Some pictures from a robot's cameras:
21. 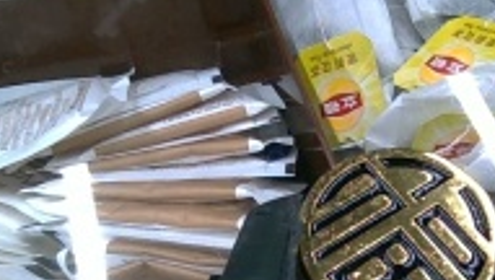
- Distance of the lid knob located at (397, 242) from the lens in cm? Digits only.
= 8.5
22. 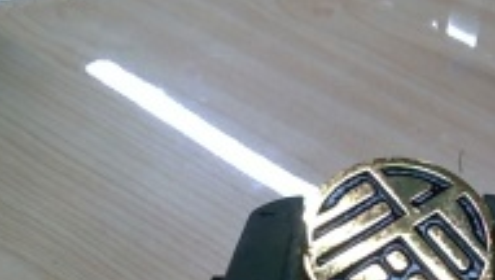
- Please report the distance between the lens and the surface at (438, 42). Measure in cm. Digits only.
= 23.6
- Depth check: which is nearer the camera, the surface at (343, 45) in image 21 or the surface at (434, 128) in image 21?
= surface at (434, 128) in image 21
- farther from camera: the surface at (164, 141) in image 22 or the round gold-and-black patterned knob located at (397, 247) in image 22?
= surface at (164, 141) in image 22
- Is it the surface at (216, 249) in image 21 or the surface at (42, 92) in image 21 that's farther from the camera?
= surface at (42, 92) in image 21
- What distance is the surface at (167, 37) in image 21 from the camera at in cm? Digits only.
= 20.4
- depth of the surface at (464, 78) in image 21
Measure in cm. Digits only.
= 13.6
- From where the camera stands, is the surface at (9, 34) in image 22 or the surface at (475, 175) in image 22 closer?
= surface at (475, 175) in image 22
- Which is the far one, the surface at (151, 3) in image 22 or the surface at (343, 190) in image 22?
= surface at (151, 3) in image 22
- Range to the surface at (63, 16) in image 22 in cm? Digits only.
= 28.2
